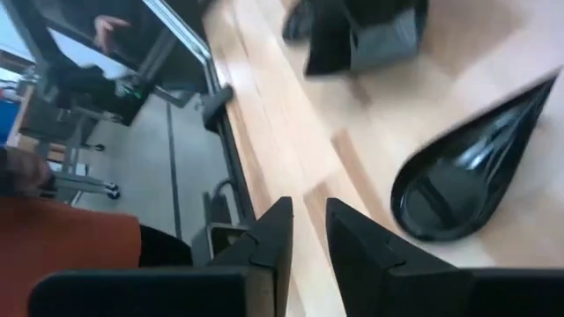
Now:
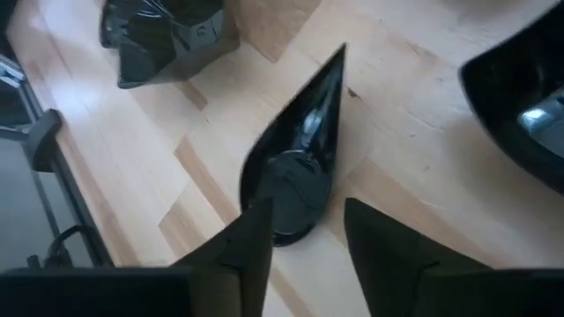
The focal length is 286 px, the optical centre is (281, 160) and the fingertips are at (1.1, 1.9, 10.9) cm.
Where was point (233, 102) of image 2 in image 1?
[399, 106]
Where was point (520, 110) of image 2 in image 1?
out of view
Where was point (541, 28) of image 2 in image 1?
out of view
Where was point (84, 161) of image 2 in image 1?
[246, 131]
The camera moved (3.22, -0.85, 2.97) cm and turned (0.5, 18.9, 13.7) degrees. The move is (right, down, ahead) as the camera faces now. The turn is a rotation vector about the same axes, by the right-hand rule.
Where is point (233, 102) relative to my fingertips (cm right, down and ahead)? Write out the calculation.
In image 1: (399, 106)
Lens distortion: small
Corrected for the turn = (399, 106) rotated by (-0.5, -18.9, -13.7) degrees = (285, 98)
Parallax in x = 285 - 233 = 52 px
Pixels from centre = 285 - 281 = 4 px
Depth = (focal length * move right - pixels from centre * move ahead) / parallax = (286 * 3.22 - 4 * 2.97) / 52 = (920.92 - 11.88) / 52 = 909.04 / 52 = 17.5 cm
Right of the camera = (x - centre x) * depth / focal length = (233 - 281) * 17.5 / 286 = -2.9 cm
Down from the camera = (y - centre y) * depth / focal length = (102 - 160) * 17.5 / 286 = -3.5 cm
Offset = (right, down, depth) - fingertips = (-2.9, -3.5, 17.5) - (1.1, 1.9, 10.9) = (-4.0, -5.4, 6.6) cm
Between the fingers? no
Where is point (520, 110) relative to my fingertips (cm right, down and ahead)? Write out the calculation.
In image 1: out of view, so can't triangulate
Depth ~ 9.3 cm
Right of the camera = (x - centre x) * depth / focal length = (520 - 281) * 9.3 / 286 = 7.8 cm
Down from the camera = (y - centre y) * depth / focal length = (110 - 160) * 9.3 / 286 = -1.6 cm
Offset = (right, down, depth) - fingertips = (7.8, -1.6, 9.3) - (1.1, 1.9, 10.9) = (6.7, -3.5, -1.6) cm
Between the fingers? no
